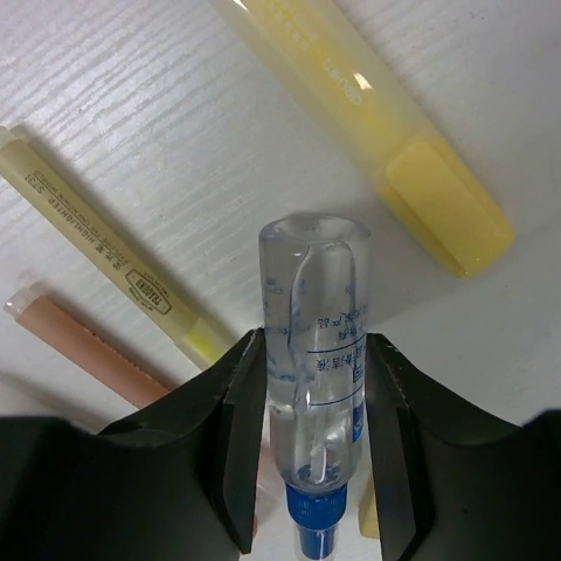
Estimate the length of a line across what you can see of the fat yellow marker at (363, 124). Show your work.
Real size ≈ 2.2 cm
Opposite edges: (341, 144), (405, 89)
Size in the image = √((405 - 341)² + (144 - 89)²) = 84 px
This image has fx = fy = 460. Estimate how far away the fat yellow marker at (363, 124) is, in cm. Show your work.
Depth = focal length · real size / size in the image = 460 · 2.2 / 84 = 12.0 cm
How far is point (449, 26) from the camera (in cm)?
12.3
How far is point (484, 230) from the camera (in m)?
0.130
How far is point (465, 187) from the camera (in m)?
0.126
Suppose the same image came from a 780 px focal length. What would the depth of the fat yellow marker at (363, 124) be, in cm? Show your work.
Depth = focal length · real size / size in the image = 780 · 2.2 / 84 = 20.4 cm
